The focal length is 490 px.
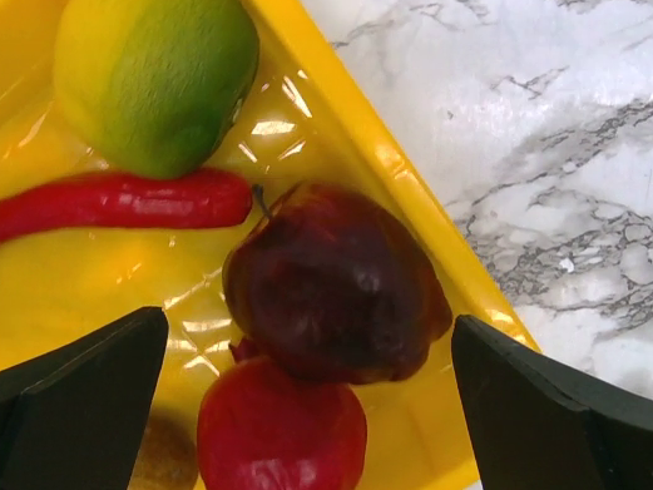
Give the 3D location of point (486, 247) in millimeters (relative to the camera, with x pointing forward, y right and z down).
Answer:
(234, 76, 1)

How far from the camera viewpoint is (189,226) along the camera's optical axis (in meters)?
0.201

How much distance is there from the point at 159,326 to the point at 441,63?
15.8 cm

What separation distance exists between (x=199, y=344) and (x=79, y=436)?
148 mm

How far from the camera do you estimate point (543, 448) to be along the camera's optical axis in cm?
8.4

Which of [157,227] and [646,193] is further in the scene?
[646,193]

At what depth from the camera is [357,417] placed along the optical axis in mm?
203

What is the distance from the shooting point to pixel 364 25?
8.23 inches

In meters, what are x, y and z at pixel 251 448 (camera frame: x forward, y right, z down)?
(0.181, -0.028, 0.076)

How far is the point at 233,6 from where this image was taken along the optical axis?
0.155m

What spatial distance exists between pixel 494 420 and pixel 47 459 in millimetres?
91

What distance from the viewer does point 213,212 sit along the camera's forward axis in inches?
7.81

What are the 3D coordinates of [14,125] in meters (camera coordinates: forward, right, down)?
(0.212, -0.135, -0.051)

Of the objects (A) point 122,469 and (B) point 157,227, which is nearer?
(A) point 122,469

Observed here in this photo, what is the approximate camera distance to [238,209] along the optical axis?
0.661ft

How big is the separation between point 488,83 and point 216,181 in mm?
124

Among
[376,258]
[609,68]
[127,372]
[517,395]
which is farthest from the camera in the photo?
[609,68]

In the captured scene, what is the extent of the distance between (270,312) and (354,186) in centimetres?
7.9

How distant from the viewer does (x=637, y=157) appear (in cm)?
22.4

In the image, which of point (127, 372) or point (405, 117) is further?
point (405, 117)

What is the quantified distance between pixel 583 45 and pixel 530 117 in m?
0.035

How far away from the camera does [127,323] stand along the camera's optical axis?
12.7cm

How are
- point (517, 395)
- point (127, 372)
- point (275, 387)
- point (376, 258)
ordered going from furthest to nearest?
point (275, 387) → point (376, 258) → point (127, 372) → point (517, 395)
